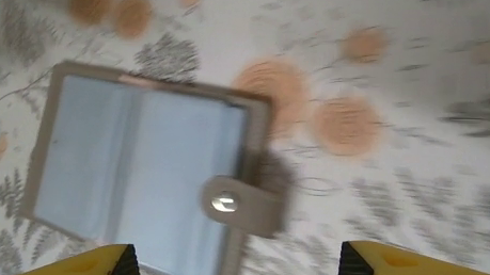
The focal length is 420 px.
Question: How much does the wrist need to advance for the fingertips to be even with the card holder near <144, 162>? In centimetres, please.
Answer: About 12.6 centimetres.

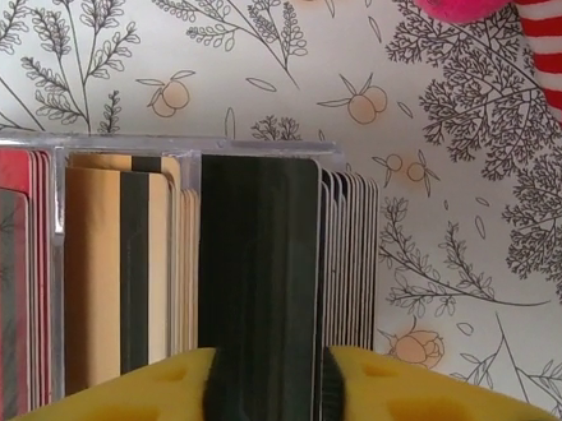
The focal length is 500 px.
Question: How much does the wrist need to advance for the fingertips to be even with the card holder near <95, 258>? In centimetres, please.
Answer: About 3.8 centimetres.

